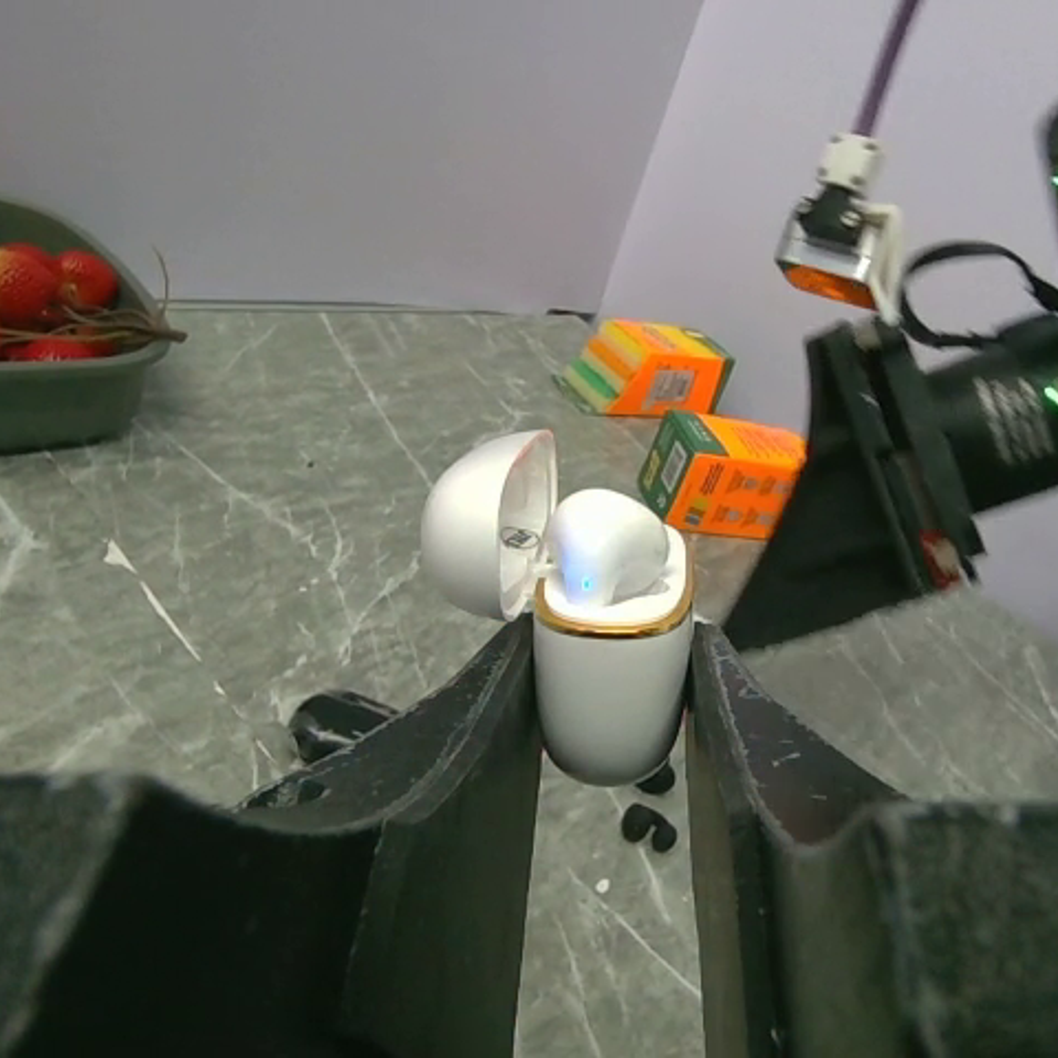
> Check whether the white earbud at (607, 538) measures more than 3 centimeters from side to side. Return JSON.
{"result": false}
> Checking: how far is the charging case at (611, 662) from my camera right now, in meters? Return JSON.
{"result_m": 0.114}
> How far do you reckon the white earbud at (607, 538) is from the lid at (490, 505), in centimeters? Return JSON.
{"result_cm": 2.2}
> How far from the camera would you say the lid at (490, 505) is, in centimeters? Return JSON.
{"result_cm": 12.9}
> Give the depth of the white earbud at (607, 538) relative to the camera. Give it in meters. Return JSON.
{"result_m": 0.118}
